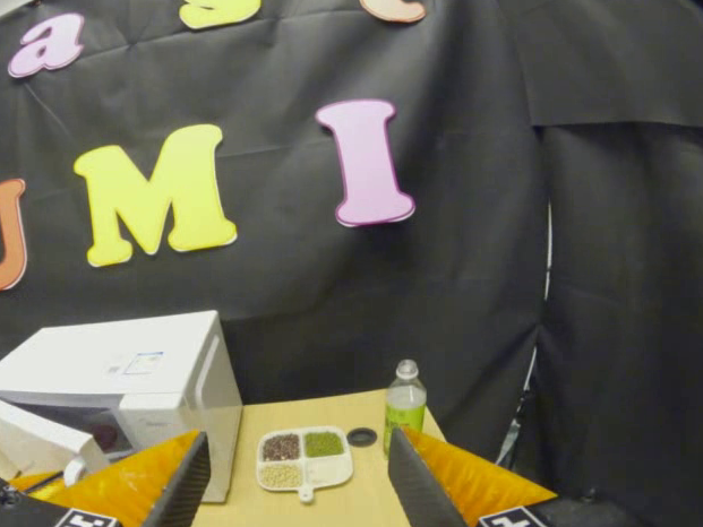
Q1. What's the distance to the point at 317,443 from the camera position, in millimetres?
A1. 565 mm

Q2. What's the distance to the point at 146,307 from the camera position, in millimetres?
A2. 729 mm

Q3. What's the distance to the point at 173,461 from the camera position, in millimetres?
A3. 100 mm

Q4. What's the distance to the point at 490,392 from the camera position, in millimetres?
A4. 958 mm

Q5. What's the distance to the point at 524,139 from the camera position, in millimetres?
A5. 798 mm

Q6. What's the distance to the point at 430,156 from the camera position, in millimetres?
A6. 770 mm

